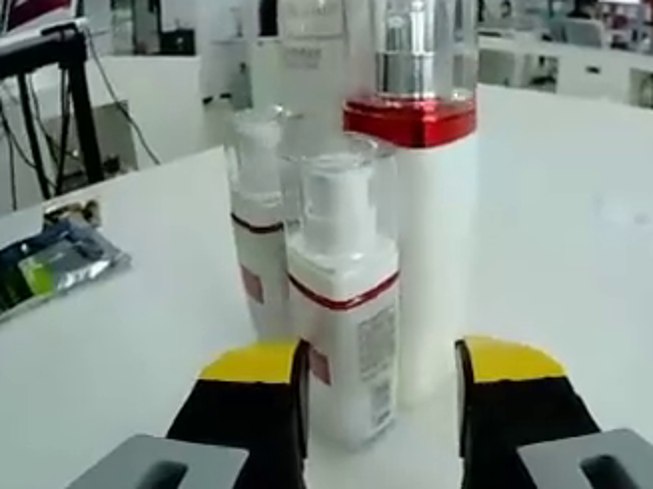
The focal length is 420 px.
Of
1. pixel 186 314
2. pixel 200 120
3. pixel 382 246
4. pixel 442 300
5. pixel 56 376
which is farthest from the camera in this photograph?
pixel 200 120

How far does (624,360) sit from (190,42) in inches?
182.43

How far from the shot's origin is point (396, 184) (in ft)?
0.406

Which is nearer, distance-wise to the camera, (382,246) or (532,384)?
(532,384)

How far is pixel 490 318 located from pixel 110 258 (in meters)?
0.259

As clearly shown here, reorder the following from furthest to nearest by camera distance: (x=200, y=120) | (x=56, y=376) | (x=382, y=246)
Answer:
(x=200, y=120), (x=56, y=376), (x=382, y=246)

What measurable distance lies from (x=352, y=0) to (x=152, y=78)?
6.211ft

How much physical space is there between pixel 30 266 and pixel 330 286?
11.00 inches

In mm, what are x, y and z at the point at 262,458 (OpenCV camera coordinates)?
(-12, 37, 66)

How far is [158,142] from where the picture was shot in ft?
6.005

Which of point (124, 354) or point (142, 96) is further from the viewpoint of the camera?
point (142, 96)

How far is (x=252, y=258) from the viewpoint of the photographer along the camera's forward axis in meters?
0.167

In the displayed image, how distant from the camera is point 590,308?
20.9 cm

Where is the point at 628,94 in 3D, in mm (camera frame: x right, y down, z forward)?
(1459, -668, 1573)

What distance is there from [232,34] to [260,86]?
2.569ft

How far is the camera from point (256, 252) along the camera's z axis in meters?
0.164

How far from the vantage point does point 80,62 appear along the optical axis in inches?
22.38

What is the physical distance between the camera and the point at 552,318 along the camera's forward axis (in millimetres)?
209

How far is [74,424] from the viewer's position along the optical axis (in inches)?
6.38

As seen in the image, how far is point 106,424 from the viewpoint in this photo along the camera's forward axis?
166 millimetres

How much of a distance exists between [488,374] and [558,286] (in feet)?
0.585

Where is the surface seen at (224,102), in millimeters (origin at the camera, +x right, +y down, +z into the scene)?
(-1089, -1429, 4141)

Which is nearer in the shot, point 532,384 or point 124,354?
point 532,384
